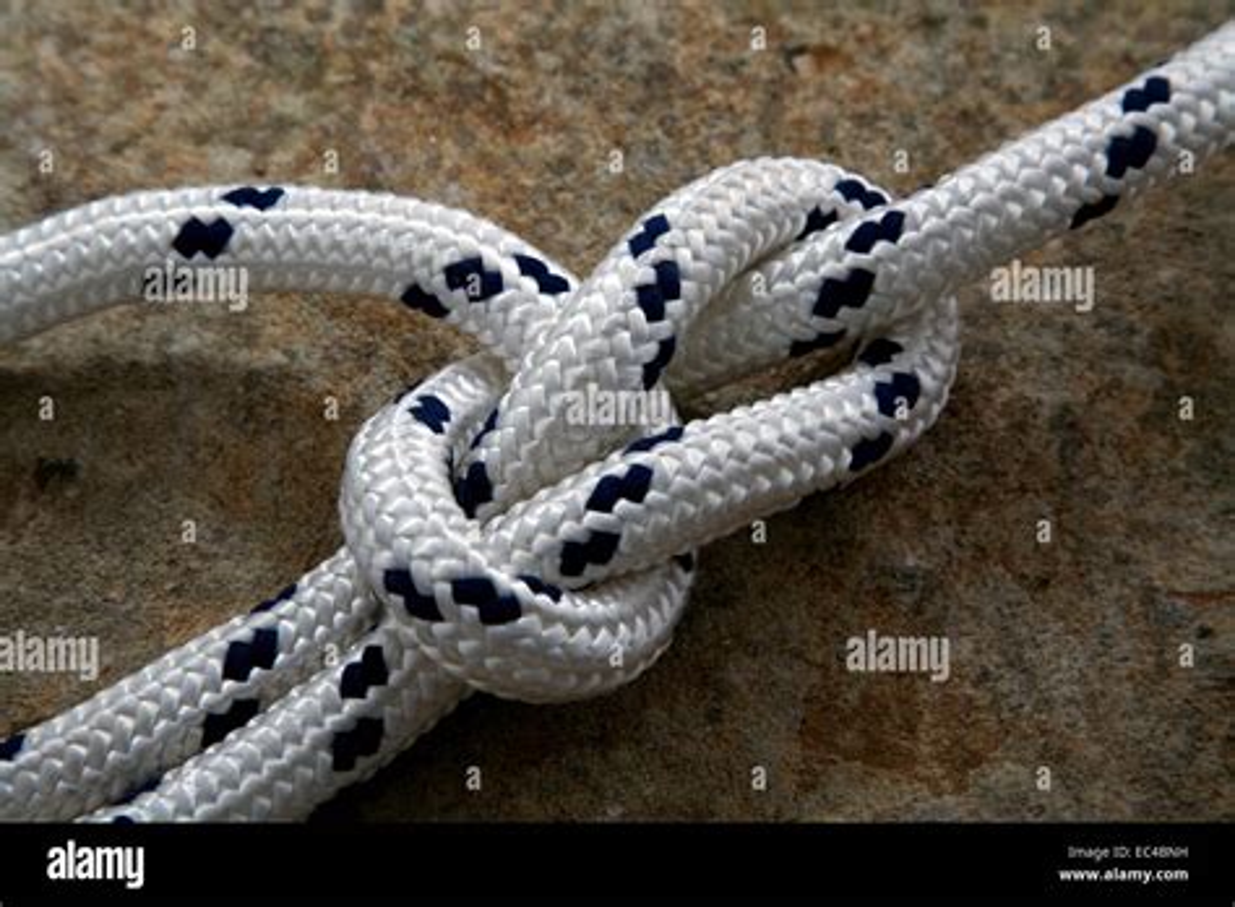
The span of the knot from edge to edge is four centimetres.
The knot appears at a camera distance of twenty-eight centimetres.
